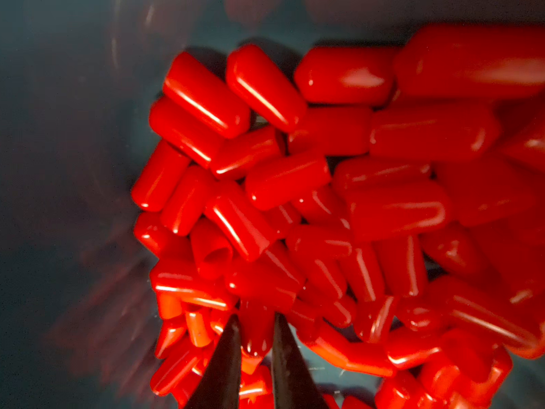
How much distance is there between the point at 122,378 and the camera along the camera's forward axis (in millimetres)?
88

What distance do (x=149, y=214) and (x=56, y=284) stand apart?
3.0 cm

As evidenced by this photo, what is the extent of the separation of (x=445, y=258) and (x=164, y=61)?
3.80 inches

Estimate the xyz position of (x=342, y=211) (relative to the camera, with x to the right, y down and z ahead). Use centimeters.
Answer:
(2.0, 0.2, 7.0)

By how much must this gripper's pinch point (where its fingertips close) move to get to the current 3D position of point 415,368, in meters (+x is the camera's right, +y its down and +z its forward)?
(0.069, 0.018, 0.011)

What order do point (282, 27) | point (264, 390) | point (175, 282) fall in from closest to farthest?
1. point (282, 27)
2. point (175, 282)
3. point (264, 390)

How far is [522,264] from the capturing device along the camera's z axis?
61 millimetres

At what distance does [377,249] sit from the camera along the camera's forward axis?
78 millimetres

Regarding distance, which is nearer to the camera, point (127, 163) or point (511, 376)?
point (127, 163)

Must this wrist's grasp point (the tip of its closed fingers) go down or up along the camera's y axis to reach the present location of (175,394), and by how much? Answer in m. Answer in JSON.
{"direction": "down", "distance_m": 0.039}

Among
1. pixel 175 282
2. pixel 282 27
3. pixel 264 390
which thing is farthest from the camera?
pixel 264 390

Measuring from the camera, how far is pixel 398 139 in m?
0.057

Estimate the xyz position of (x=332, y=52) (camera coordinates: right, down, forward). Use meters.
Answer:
(0.014, -0.034, 0.055)

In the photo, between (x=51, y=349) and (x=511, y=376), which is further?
(x=511, y=376)

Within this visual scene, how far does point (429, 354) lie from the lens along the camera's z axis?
9.1 cm

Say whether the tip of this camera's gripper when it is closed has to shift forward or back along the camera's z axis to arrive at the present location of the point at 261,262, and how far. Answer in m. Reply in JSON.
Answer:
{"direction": "back", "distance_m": 0.019}

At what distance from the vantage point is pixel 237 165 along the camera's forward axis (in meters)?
0.066

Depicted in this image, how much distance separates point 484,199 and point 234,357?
0.280ft

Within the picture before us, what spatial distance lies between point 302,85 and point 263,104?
0.011 m

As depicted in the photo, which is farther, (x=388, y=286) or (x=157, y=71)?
(x=388, y=286)

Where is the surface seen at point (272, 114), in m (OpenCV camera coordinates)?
(0.000, -0.022, 0.061)

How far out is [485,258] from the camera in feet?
0.236

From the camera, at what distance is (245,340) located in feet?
0.284

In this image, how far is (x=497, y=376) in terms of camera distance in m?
0.088

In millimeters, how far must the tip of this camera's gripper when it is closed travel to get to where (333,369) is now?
48

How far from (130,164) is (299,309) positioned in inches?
2.96

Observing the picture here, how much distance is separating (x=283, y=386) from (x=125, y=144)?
0.083 meters
